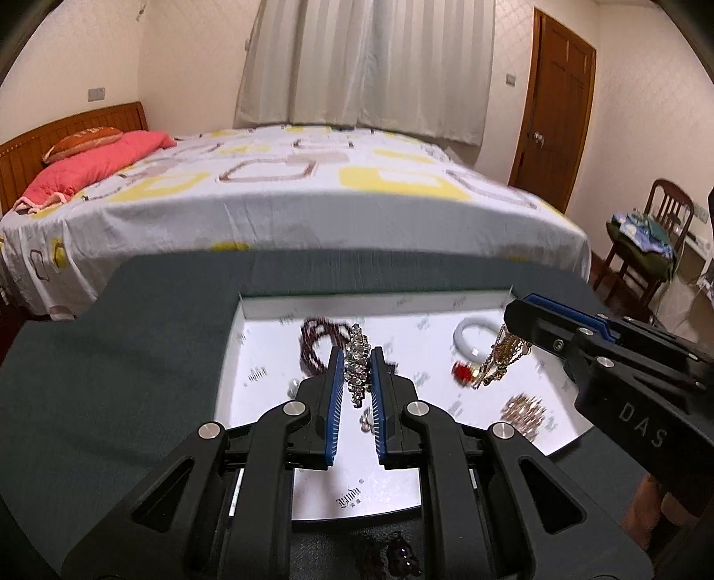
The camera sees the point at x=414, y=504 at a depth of 148 mm.
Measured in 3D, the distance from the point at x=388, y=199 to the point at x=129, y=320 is 431 mm.
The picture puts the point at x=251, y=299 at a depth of 267 mm.
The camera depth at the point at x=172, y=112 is 1315 mm.
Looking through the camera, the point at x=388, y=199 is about 447 mm away.
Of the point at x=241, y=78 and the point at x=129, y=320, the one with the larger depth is the point at x=241, y=78.
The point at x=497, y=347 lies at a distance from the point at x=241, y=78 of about 1988 mm.
